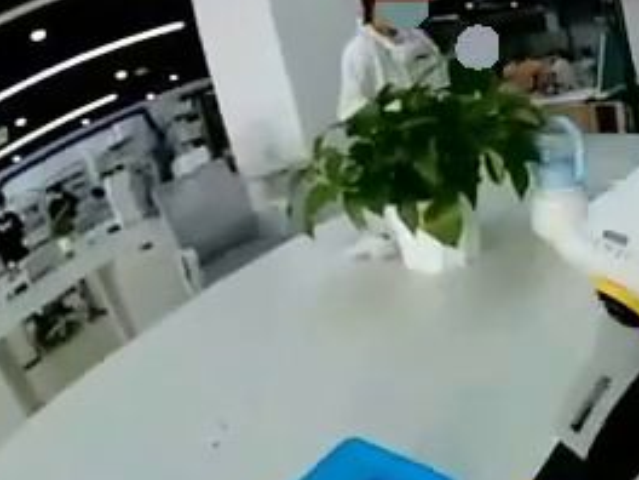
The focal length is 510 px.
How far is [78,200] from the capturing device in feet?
16.612

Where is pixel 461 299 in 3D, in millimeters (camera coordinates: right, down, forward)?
(199, 82, 697)

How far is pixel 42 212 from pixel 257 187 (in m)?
3.264

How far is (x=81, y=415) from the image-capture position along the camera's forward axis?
0.807 metres

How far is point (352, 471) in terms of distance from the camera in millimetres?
408

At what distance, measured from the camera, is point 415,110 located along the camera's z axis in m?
0.718

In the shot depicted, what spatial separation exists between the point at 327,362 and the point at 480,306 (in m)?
0.217

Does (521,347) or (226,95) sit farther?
(226,95)

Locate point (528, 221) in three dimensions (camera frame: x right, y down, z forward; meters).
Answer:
(0.384, -0.045, 0.902)

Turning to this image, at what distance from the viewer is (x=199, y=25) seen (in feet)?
10.890

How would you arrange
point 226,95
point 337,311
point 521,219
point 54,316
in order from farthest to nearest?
point 54,316
point 226,95
point 521,219
point 337,311

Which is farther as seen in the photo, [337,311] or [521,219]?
[521,219]

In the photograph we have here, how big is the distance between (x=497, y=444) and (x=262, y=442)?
267 mm

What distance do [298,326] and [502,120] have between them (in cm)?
43.3

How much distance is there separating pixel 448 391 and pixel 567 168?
45.1cm

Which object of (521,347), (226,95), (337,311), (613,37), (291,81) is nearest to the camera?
(521,347)

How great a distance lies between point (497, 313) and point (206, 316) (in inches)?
23.09

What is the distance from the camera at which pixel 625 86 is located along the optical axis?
5.488 ft

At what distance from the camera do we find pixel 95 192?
516.3 centimetres

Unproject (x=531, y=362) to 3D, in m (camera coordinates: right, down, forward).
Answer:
(0.228, 0.128, 0.504)

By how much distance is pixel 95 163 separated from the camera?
5.159 m

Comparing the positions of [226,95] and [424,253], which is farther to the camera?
[226,95]

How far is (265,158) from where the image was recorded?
3.347 meters
